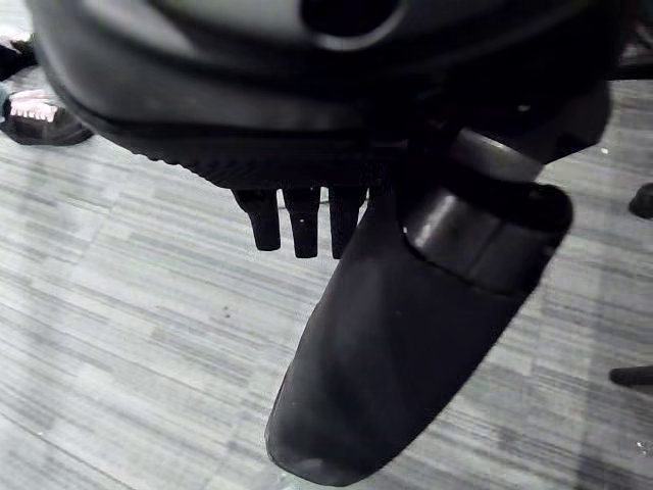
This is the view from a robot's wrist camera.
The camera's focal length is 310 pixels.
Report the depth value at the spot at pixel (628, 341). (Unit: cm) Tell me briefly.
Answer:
The camera is separated from the spot at pixel (628, 341) by 63.4 centimetres.
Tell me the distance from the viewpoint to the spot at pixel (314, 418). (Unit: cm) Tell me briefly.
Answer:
The spot at pixel (314, 418) sits 8.9 centimetres from the camera.
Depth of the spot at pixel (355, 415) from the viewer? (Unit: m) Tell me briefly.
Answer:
The distance from the camera to the spot at pixel (355, 415) is 0.079 metres.
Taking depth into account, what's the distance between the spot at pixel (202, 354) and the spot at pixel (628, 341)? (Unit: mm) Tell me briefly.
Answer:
The distance from the spot at pixel (202, 354) to the spot at pixel (628, 341) is 893 millimetres.
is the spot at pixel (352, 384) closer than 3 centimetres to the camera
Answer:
Nope.
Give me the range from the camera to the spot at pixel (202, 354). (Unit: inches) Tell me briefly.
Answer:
The spot at pixel (202, 354) appears at a camera distance of 26.3 inches.
